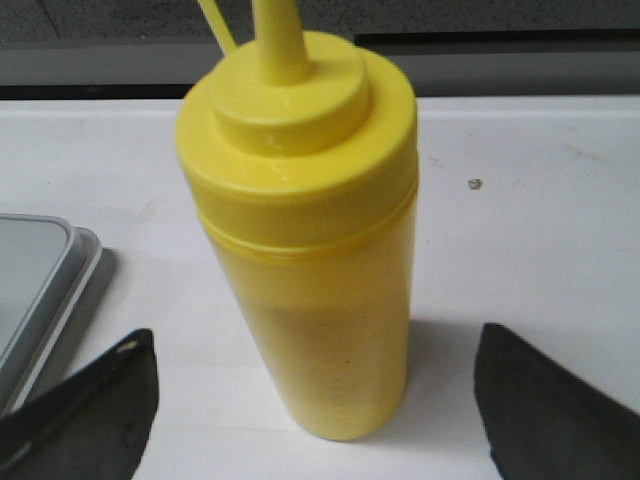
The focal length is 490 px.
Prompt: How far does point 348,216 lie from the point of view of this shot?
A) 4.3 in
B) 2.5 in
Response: A

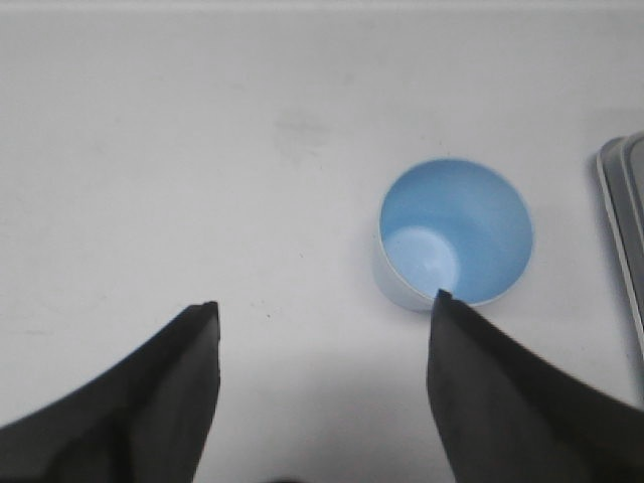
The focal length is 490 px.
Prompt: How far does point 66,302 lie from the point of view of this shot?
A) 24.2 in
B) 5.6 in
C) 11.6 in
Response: C

